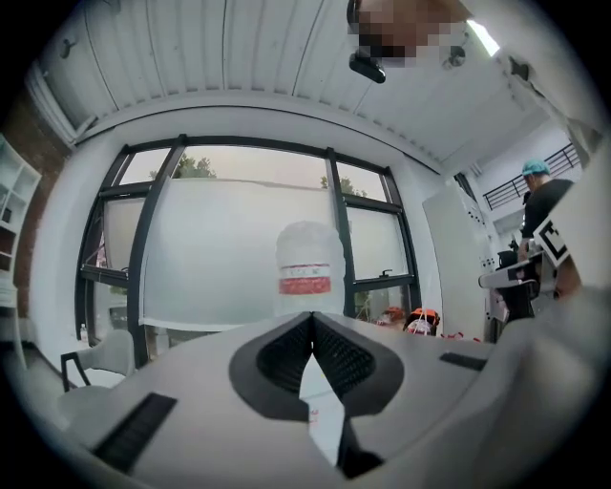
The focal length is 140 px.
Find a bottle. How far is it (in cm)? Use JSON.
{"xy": [310, 260], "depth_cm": 48.3}
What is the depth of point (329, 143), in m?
1.468
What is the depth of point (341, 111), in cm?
124.5
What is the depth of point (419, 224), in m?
1.356
